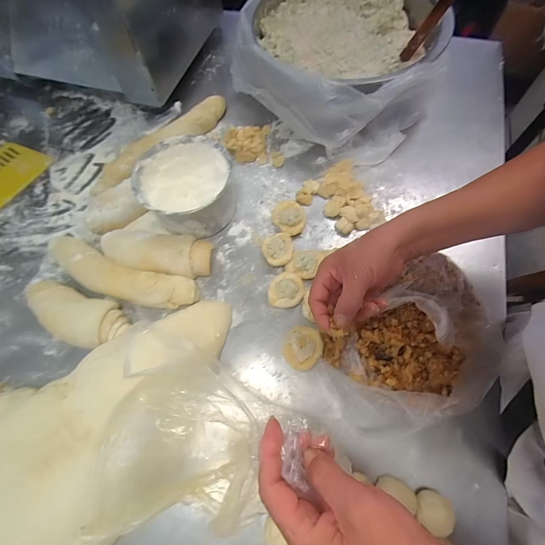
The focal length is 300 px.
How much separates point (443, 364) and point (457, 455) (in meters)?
0.126

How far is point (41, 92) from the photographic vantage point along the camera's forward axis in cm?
72.2

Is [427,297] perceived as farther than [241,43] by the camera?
No

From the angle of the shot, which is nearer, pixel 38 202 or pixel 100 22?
pixel 100 22

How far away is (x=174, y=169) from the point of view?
1.674 feet

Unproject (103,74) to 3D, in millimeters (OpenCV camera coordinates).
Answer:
(-350, -410, 629)

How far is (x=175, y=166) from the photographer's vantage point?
1.674 ft

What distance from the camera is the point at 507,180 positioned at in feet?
1.102

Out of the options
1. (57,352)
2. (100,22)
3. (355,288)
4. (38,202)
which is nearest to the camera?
(355,288)

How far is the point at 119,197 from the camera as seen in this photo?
52.5cm

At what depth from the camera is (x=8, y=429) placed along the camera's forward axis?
357 millimetres

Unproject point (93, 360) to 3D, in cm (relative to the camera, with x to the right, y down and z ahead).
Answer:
(-23.8, 11.7, 39.7)

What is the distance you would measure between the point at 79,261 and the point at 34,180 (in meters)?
0.270

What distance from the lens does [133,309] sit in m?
0.472

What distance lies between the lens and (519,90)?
1.494m

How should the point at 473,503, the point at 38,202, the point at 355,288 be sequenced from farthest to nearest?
the point at 38,202
the point at 473,503
the point at 355,288

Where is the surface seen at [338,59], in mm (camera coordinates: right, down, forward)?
(131, -426, 602)

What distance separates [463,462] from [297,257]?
13.83 inches

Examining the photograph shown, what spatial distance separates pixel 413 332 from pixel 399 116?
1.492 ft

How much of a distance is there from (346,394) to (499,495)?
214mm

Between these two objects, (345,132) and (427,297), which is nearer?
(427,297)

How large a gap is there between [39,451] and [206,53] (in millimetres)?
845

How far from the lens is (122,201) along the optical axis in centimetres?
51.8
